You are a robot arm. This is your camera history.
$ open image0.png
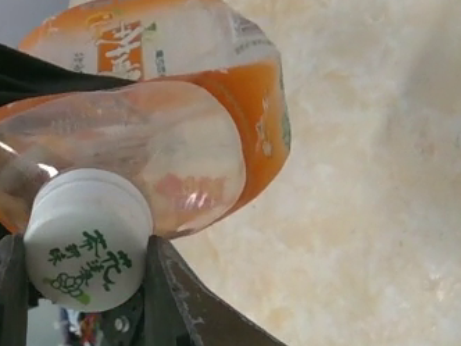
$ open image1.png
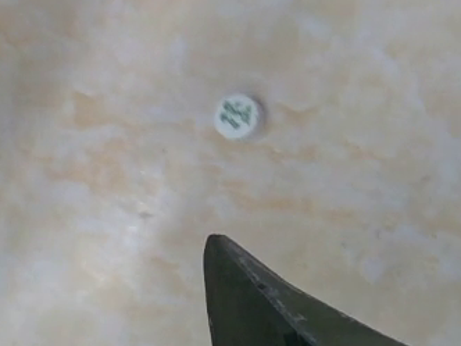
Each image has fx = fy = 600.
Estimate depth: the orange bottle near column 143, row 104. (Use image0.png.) Around 17.2 centimeters.
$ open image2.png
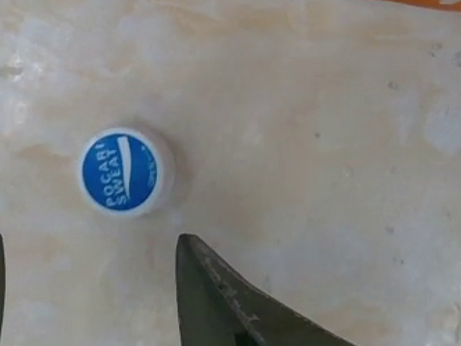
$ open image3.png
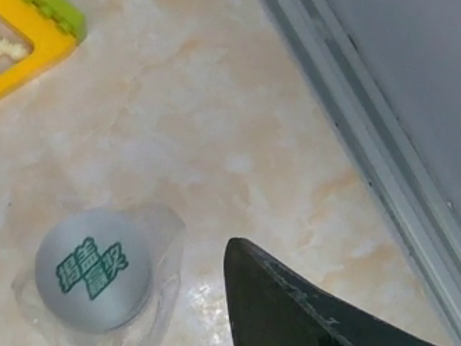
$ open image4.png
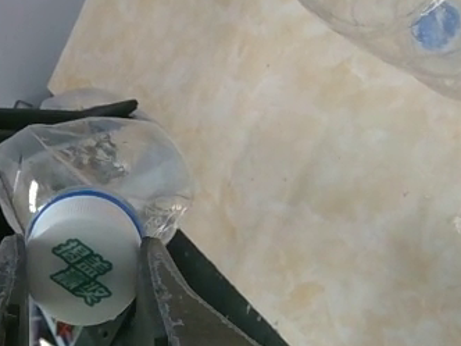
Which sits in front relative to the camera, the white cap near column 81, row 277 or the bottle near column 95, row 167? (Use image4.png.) The white cap, by the look of it.
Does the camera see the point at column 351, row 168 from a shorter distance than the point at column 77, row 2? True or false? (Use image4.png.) True.
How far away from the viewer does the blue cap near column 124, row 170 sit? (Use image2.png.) The depth is 18.7 centimeters.
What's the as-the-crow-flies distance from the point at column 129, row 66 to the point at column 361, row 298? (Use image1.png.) About 21.6 centimeters apart.
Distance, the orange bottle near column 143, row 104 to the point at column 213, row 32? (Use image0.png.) Just about 7.7 centimeters.
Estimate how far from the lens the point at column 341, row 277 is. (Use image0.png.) Around 36.1 centimeters.
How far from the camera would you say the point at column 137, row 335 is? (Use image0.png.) The depth is 51.6 centimeters.
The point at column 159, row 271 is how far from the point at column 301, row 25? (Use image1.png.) 18.3 centimeters or so.
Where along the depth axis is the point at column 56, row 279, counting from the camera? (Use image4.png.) Close to 13.9 centimeters.
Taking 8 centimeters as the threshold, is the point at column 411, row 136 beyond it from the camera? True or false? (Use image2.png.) True.
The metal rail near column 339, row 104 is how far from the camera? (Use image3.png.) 43.1 centimeters or so.
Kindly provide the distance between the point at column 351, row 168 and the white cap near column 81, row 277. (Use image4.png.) That's roughly 24.9 centimeters.
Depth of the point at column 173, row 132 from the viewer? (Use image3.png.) About 39.3 centimeters from the camera.
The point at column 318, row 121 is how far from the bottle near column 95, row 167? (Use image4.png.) They're about 22.5 centimeters apart.
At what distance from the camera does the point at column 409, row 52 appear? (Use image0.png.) Looks like 33.8 centimeters.
